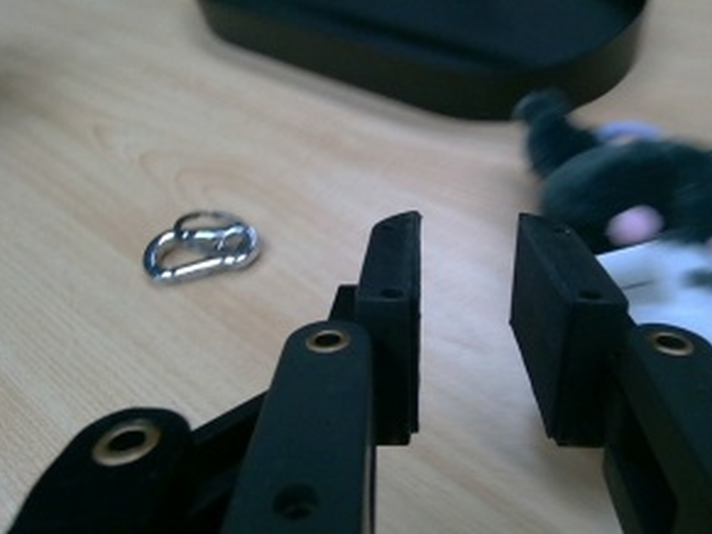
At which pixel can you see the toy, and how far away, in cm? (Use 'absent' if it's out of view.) x=664, y=209, 15.2 centimetres
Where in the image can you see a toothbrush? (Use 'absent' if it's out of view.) absent
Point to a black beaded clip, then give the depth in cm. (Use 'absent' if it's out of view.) absent
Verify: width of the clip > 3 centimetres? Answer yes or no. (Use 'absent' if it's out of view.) Yes.
